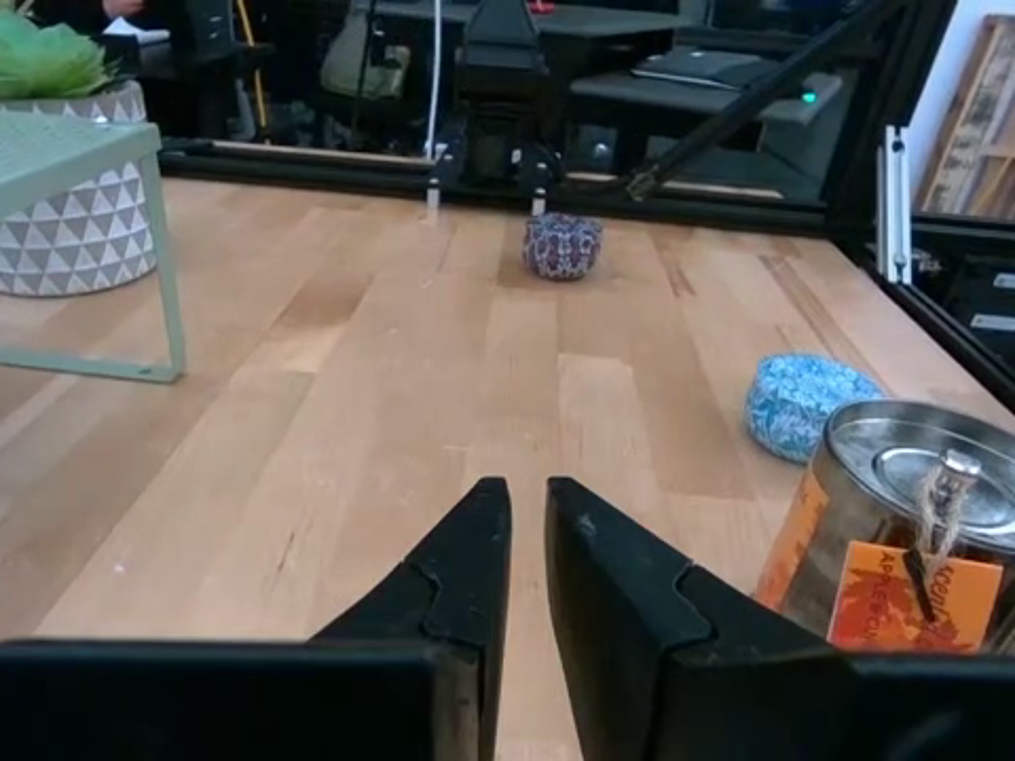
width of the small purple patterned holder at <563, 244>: 59 millimetres
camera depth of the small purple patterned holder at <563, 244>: 525 millimetres
